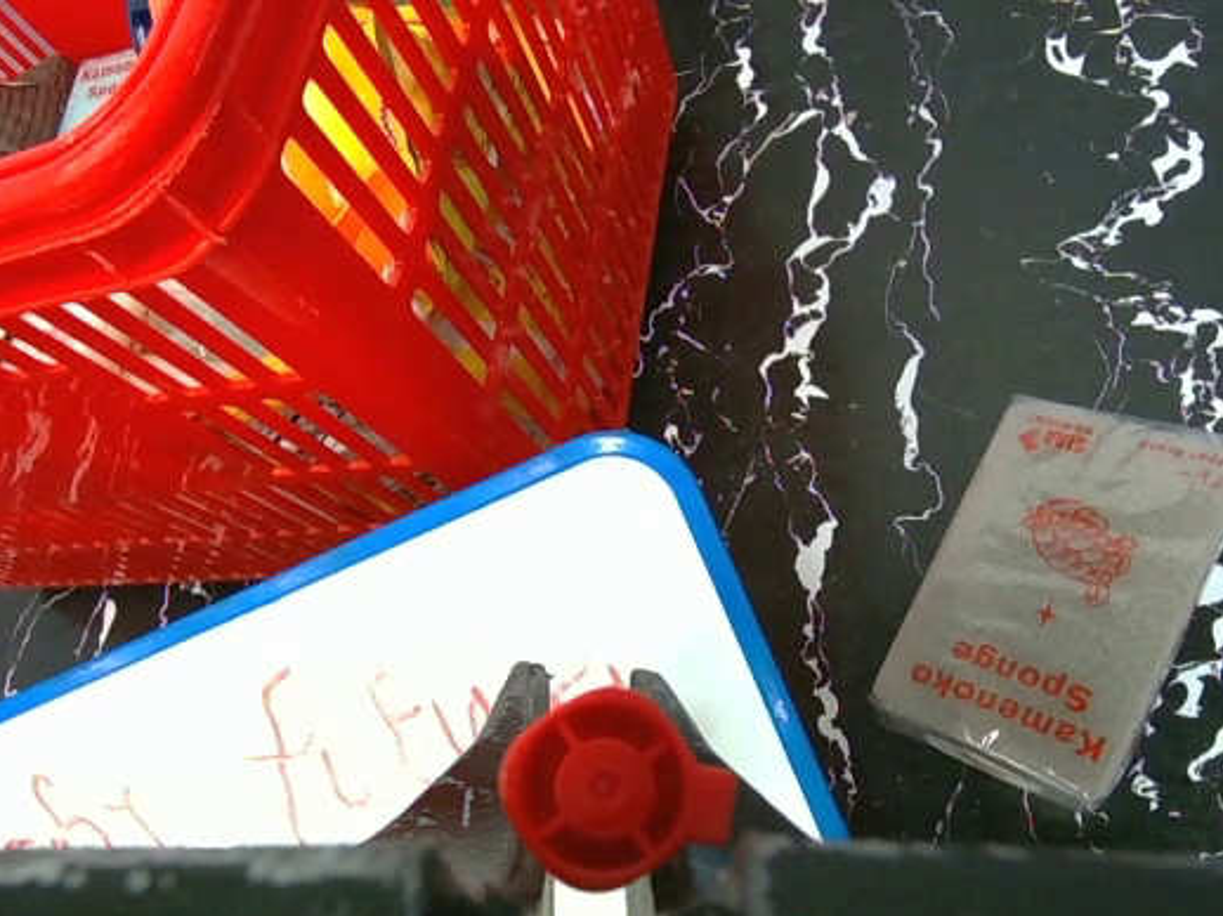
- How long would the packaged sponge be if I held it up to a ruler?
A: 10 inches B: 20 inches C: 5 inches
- C: 5 inches
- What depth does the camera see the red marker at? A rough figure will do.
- 3 inches
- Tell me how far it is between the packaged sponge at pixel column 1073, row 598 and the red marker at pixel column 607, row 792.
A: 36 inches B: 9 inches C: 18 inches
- B: 9 inches
